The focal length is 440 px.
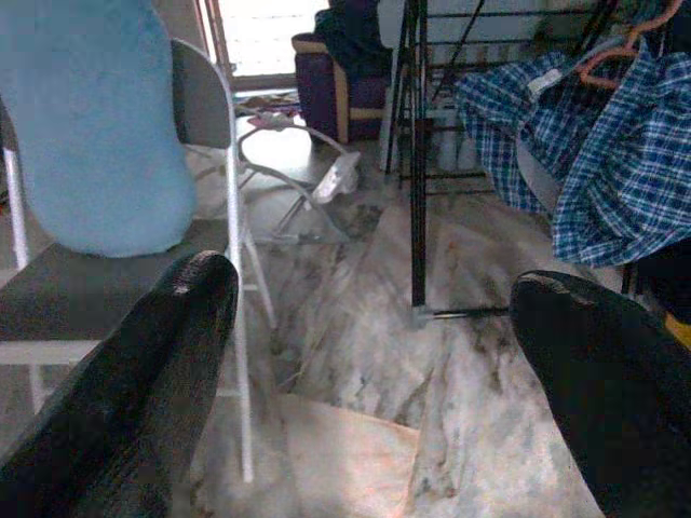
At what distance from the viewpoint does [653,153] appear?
0.462 m

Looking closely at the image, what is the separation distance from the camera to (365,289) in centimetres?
128.7

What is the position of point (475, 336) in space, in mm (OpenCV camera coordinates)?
(332, 203, 1142)

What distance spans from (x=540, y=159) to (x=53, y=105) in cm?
74.6

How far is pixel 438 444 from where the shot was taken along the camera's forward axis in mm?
915

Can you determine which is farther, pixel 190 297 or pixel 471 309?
pixel 471 309

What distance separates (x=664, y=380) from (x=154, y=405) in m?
0.072

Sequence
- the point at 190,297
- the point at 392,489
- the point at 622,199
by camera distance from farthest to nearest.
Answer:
the point at 392,489
the point at 622,199
the point at 190,297

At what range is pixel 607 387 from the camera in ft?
0.231

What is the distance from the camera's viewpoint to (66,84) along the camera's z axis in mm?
687

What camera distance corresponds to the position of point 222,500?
2.737 ft

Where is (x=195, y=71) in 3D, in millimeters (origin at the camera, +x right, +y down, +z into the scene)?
(-264, -324, 754)

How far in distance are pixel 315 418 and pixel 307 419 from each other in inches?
0.75

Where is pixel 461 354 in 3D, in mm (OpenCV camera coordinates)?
(283, 241, 1096)

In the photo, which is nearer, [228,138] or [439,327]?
[228,138]

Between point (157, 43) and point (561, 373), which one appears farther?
point (157, 43)

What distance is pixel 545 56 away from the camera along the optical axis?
54.0 centimetres

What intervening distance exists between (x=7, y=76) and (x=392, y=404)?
937mm

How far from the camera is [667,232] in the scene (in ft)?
1.559

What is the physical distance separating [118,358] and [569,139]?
1.967 ft

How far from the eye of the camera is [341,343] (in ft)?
3.708

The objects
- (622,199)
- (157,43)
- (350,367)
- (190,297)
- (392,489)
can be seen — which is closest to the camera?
(190,297)
